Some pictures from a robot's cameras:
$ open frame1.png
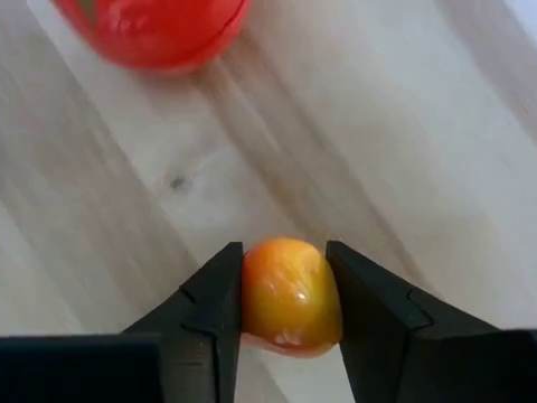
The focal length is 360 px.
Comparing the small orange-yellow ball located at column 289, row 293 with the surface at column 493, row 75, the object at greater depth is the surface at column 493, row 75.
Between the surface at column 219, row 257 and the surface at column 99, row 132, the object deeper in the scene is the surface at column 99, row 132.
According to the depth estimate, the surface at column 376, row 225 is 118 millimeters from the camera.
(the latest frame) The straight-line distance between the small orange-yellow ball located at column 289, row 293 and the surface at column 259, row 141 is 54 millimeters.
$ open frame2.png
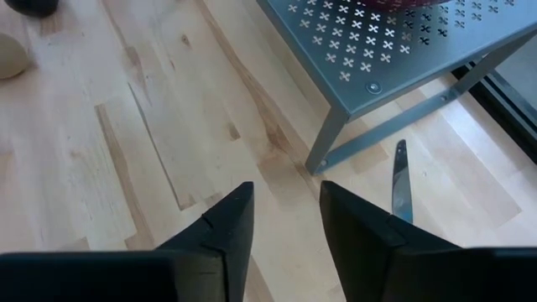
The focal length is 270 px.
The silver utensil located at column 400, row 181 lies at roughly 284 millimeters from the camera.
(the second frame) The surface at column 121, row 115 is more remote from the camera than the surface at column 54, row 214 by 41 millimeters.
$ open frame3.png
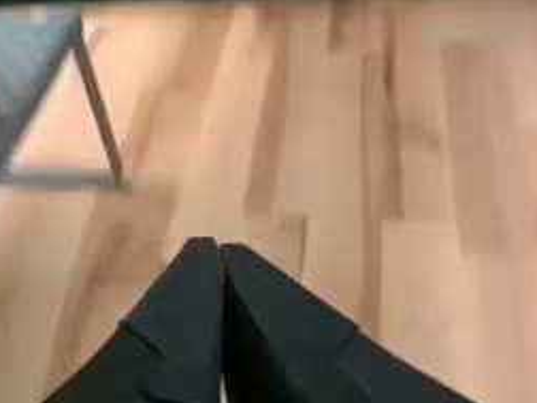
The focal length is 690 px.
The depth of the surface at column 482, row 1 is 605 millimeters.
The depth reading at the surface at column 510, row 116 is 500 millimeters.
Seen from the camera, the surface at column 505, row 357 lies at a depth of 375 millimeters.
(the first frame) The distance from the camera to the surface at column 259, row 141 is 119 millimeters.
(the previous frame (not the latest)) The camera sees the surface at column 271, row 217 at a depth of 267 millimeters.
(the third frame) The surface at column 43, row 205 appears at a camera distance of 472 millimeters.
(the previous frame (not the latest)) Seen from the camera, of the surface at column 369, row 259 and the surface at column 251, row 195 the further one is the surface at column 251, row 195.
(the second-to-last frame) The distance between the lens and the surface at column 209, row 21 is 357 millimeters.
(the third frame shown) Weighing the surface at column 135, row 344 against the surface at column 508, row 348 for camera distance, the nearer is the surface at column 135, row 344.
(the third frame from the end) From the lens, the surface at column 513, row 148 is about 118 millimeters away.
